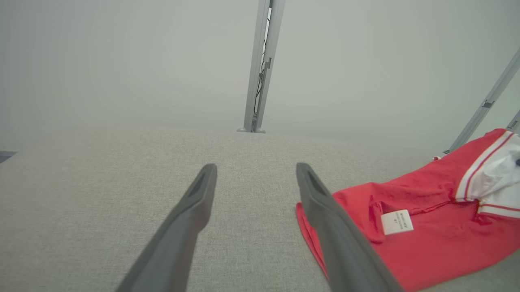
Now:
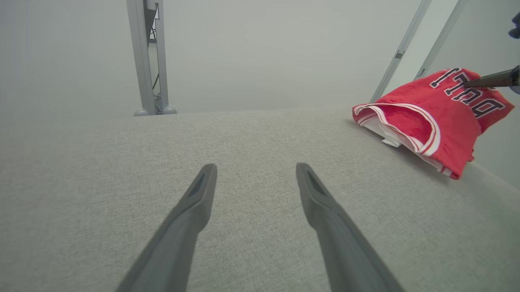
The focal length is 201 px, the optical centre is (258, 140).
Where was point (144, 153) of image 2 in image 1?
[264, 153]
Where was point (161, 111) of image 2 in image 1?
[255, 130]
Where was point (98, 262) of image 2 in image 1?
[252, 195]
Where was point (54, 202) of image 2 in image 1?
[227, 167]
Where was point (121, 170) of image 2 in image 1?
[254, 159]
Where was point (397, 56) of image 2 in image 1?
[485, 105]
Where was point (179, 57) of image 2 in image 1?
[276, 94]
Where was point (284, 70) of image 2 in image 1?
[359, 109]
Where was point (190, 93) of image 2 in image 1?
[278, 120]
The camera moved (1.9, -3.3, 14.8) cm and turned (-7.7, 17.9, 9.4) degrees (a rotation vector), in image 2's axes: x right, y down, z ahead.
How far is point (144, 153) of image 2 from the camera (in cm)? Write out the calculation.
In image 1: (264, 153)
Lens distortion: small
Without the rotation = (264, 153) rotated by (7.7, -17.9, -9.4) degrees = (200, 130)
Shift in x = 200 - 144 = 56 px
Pixels from centre = 200 - 258 = -58 px
Depth = (focal length * move right - pixels from centre * move ahead) / shift = (201 * 1.9 - (-58) * 14.8) / 56 = (381.9 - (-858.4)) / 56 = 1240.3 / 56 = 22.1 cm
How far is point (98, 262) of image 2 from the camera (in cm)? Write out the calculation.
In image 1: (252, 195)
Lens distortion: too large to triangulate
Depth: about 12.5 cm
